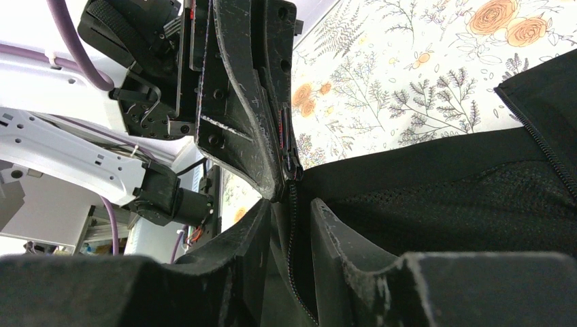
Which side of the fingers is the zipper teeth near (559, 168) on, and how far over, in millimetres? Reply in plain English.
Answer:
To line the gripper up with the zipper teeth near (559, 168), it needs to move 159 mm to the right.
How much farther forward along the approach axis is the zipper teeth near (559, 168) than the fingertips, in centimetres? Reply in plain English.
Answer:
Moving straight along its axis, the tool tip reaches the level of the zipper teeth near (559, 168) after 2.8 cm.
